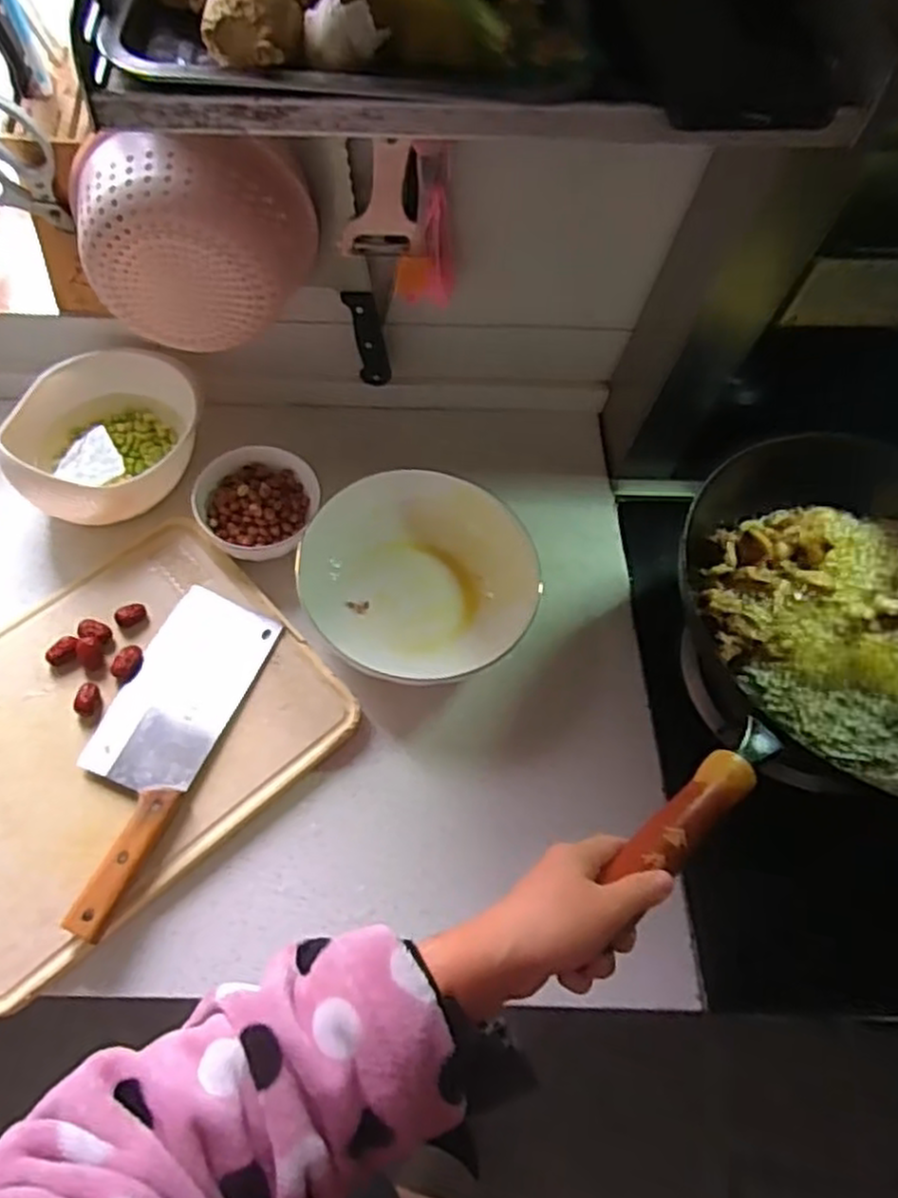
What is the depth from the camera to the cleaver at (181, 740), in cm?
63.5
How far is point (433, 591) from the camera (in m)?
0.661
